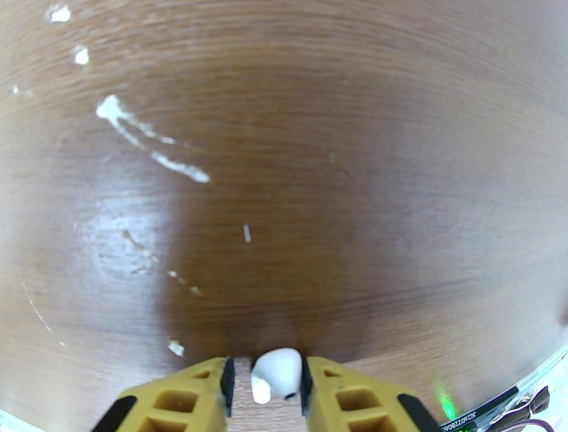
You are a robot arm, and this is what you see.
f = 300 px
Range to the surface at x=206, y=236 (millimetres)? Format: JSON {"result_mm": 68}
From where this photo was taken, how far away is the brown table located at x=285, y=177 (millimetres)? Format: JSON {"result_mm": 63}
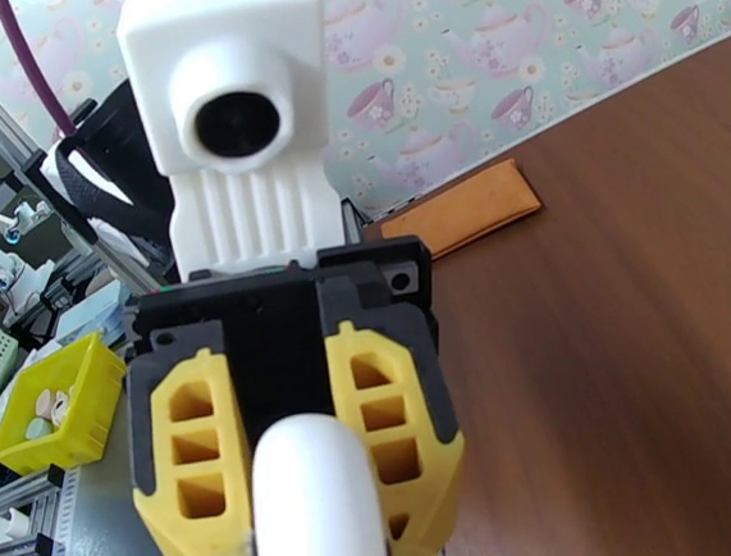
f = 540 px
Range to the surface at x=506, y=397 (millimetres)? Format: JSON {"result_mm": 407}
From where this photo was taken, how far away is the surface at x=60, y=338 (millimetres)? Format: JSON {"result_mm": 835}
